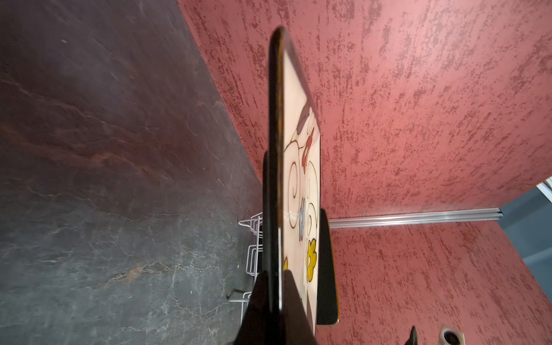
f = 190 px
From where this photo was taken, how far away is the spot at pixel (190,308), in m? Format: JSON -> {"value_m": 0.276}
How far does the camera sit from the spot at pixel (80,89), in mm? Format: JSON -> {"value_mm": 169}
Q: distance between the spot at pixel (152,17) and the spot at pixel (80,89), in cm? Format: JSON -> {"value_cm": 15.6}
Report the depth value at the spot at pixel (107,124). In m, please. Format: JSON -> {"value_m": 0.188}
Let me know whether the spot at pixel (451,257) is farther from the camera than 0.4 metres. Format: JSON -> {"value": true}
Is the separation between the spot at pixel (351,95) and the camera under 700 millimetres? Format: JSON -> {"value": true}
